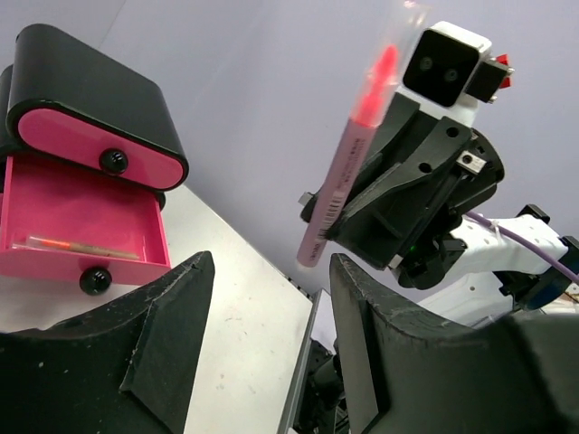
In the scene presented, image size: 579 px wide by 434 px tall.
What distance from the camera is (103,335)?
63mm

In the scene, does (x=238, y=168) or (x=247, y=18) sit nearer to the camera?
(x=247, y=18)

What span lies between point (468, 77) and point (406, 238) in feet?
0.36

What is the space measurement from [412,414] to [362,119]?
0.09 m

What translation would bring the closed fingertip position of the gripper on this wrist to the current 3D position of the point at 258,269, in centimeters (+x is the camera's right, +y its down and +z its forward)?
(-4.6, 8.7, 59.3)

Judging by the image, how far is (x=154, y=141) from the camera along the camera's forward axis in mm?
417

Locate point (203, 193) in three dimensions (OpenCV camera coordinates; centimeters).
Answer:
(-18.8, -6.3, 84.1)

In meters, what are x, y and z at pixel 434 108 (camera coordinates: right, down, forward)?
(0.103, -0.076, 0.239)

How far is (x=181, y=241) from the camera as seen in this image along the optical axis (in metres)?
0.63

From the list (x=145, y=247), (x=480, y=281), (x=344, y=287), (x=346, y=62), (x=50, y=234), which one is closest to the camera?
(x=344, y=287)

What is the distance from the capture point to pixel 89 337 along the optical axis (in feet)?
0.19

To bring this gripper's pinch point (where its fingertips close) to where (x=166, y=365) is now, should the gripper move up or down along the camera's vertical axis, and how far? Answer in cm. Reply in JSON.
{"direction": "down", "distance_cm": 2.2}

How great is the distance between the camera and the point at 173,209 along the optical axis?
0.68 meters

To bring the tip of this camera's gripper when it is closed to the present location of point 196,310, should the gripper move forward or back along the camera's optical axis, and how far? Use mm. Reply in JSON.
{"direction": "back", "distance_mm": 26}

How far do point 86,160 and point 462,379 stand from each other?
0.43 metres

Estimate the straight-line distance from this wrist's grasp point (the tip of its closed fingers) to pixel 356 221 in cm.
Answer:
5.1

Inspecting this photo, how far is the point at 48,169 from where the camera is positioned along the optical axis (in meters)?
0.41

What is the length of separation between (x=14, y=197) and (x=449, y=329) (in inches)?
16.92

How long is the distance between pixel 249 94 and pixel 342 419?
0.63 m

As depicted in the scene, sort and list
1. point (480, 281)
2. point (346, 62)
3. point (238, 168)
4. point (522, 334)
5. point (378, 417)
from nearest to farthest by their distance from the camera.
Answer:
1. point (522, 334)
2. point (378, 417)
3. point (480, 281)
4. point (346, 62)
5. point (238, 168)

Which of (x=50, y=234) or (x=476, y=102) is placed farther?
(x=50, y=234)

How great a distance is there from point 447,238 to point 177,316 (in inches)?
12.58

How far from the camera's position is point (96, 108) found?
38.1 cm

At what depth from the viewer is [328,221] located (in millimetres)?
154

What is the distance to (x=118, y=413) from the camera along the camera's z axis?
7.1 cm

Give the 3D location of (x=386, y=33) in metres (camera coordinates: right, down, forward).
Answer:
(0.032, -0.057, 0.108)

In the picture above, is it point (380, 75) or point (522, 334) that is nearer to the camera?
point (522, 334)
